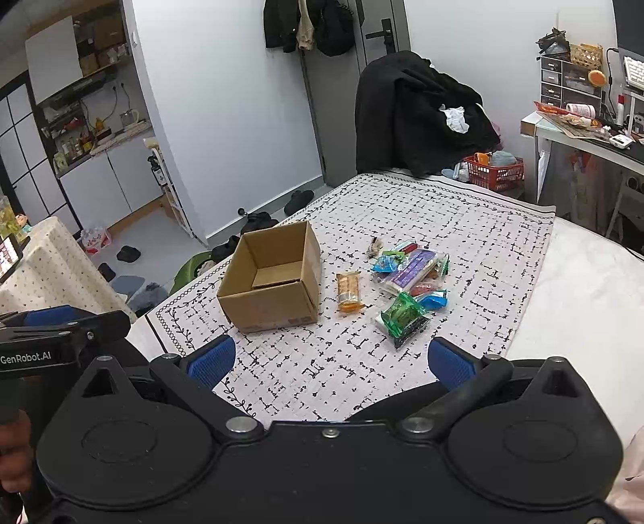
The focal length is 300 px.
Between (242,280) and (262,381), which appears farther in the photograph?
(242,280)

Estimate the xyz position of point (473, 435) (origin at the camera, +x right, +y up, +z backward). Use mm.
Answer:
(29, -34, -49)

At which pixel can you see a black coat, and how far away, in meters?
(418, 108), 0.770 meters

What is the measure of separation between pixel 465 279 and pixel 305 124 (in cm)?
157.1

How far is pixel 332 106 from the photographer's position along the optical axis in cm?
156.8

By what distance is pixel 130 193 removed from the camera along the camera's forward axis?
212.0cm

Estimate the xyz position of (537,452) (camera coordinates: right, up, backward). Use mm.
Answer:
(40, -36, -39)

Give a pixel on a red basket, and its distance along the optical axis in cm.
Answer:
(497, 171), 70.0 cm

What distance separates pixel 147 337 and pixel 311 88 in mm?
1647

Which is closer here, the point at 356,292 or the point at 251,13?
the point at 356,292

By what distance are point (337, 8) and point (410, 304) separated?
4.667 feet

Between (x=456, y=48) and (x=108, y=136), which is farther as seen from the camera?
(x=108, y=136)

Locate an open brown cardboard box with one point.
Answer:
(273, 277)

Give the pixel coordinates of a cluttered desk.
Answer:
(583,129)

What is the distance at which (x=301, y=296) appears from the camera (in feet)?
1.494

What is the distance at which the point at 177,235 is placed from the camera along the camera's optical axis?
1.829 meters

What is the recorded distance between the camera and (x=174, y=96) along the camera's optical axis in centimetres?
113.5

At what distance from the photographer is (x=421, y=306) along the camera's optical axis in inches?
16.68

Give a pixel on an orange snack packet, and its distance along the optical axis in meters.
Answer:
(347,290), 0.513 meters

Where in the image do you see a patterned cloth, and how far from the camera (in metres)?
(462, 213), 0.664 metres

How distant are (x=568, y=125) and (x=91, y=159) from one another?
2870mm

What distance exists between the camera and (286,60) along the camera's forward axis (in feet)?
4.706

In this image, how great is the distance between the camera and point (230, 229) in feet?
5.390
